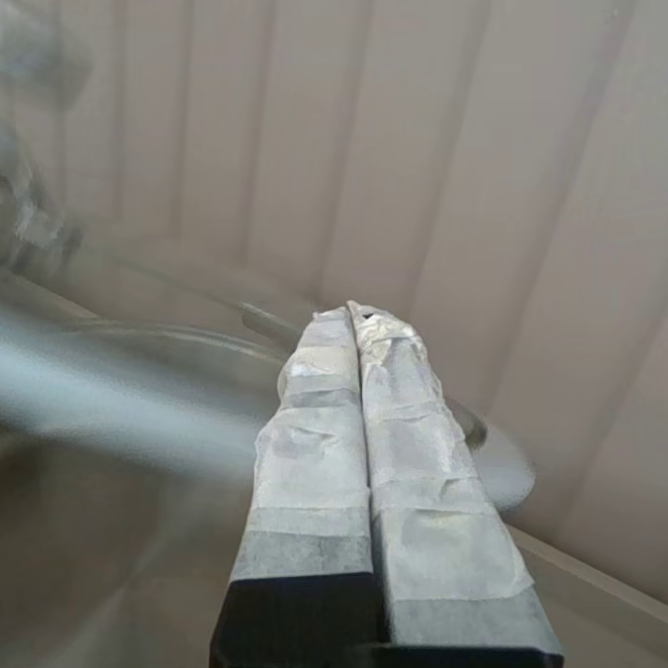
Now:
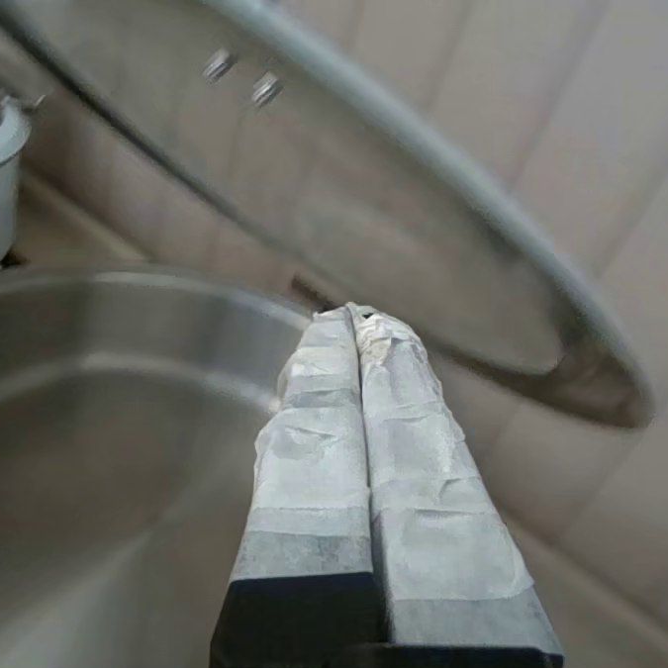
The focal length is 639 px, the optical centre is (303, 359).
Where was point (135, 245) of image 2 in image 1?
[97, 313]
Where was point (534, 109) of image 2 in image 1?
[445, 109]
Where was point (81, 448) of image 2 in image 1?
[49, 513]
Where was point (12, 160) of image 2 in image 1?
out of view
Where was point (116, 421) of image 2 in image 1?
[83, 481]
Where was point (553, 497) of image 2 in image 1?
[542, 493]
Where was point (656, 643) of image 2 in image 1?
out of view
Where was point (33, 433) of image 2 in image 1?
out of view
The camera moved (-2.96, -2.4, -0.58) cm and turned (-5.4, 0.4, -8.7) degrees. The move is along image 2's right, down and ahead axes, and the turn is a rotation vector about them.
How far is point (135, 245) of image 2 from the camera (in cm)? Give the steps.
Same point in image 1: (97, 313)
Lens distortion: small
With the camera's turn undone = (97, 313) rotated by (5.4, -0.4, 8.7) degrees = (103, 220)
Parallax in x = 103 - 135 = -32 px
Pixels from centre = 103 - 303 = -200 px
Depth = (focal length * move right - pixels from centre * move ahead) / parallax = (639 * (-2.96) - (-200) * (-0.58)) / (-32) = (-1891.44 - 116) / (-32) = -2007.44 / (-32) = 62.7 cm
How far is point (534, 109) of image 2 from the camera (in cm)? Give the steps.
Same point in image 1: (445, 109)
Lens distortion: small
With the camera's turn undone = (445, 109) rotated by (5.4, -0.4, 8.7) degrees = (488, 63)
Parallax in x = 488 - 534 = -46 px
Pixels from centre = 488 - 303 = 185 px
Depth = (focal length * move right - pixels from centre * move ahead) / parallax = (639 * (-2.96) - 185 * (-0.58)) / (-46) = (-1891.44 - (-107.3)) / (-46) = -1784.14 / (-46) = 38.8 cm
